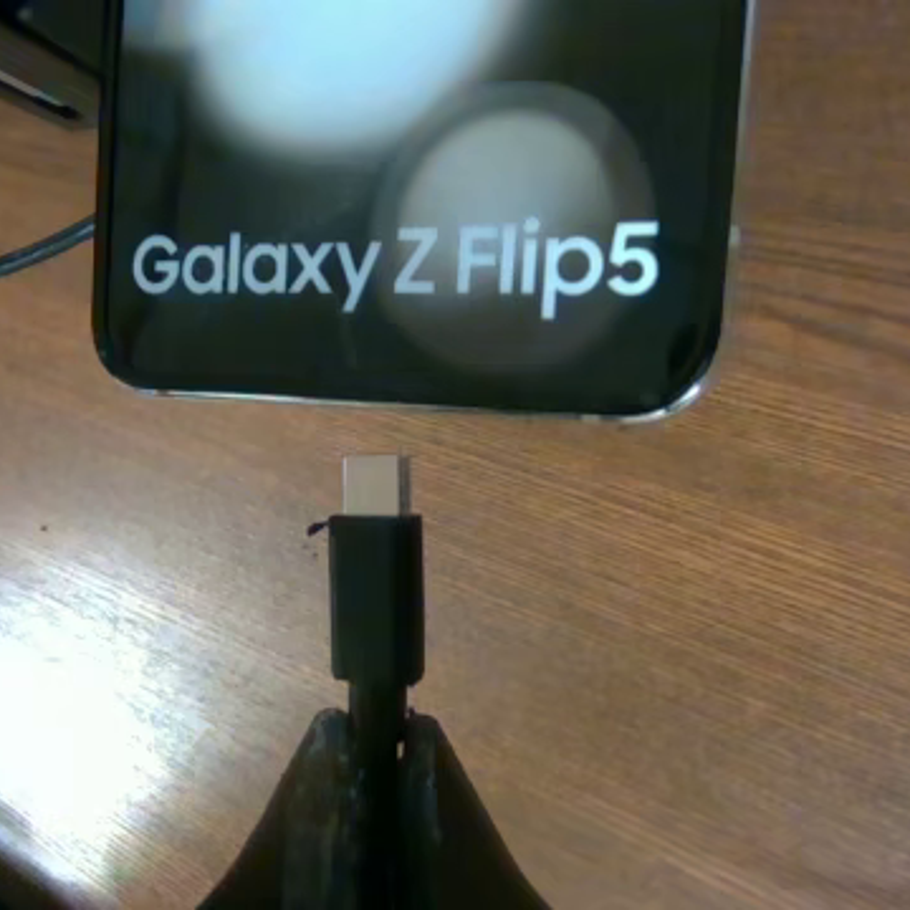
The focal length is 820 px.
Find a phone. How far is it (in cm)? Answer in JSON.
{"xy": [415, 178], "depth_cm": 8.5}
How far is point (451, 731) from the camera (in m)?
0.296
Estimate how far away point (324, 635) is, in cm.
32.1
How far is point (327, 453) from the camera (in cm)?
33.2
